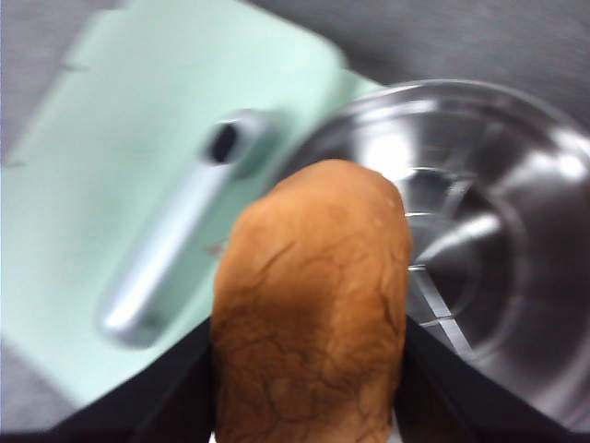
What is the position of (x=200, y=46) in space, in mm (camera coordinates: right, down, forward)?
(-65, -110, 265)

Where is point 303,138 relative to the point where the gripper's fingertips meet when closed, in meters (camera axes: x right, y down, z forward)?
(0.000, -0.069, 0.079)

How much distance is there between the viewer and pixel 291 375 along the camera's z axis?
84 millimetres

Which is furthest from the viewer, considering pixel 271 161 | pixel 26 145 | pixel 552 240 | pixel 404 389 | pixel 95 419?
pixel 26 145

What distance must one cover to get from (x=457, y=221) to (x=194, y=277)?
0.151 meters

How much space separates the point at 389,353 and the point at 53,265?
0.245 metres

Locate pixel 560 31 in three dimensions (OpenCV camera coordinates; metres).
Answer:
(0.182, -0.133, 0.292)

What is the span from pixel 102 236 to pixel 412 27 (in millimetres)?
260

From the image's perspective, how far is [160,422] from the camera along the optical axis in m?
0.074

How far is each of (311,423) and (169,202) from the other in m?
0.157

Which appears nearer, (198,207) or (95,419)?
(95,419)

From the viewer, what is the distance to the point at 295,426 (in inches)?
3.35

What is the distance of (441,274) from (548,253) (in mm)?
54

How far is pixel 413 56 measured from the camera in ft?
0.997

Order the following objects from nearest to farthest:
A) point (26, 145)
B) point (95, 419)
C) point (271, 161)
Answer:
point (95, 419) → point (271, 161) → point (26, 145)

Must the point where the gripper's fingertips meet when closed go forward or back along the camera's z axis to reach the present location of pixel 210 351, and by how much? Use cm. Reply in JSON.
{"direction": "back", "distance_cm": 2.7}

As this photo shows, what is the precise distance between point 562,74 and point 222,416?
1.036 feet

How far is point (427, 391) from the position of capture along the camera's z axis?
3.24 inches

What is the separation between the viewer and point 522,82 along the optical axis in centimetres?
29.2

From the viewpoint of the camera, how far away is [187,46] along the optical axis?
268mm

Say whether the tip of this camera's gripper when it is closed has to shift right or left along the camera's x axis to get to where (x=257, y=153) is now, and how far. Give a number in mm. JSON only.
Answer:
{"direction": "left", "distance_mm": 24}

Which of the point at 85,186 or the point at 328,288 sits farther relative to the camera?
the point at 85,186

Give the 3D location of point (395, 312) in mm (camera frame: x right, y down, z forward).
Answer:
(20, 20, 89)

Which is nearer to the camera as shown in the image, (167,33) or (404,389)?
(404,389)

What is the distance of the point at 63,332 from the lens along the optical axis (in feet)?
0.833

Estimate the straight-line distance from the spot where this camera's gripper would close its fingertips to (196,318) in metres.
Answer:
0.139

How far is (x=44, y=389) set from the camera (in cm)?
34.7
